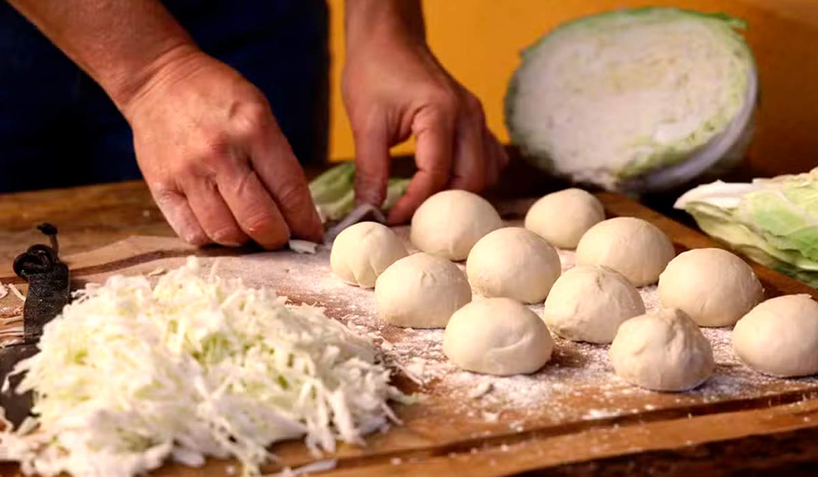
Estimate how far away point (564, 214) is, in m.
1.15
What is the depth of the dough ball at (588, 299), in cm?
98.5
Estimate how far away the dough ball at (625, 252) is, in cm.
107.2
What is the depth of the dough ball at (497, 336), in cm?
94.0
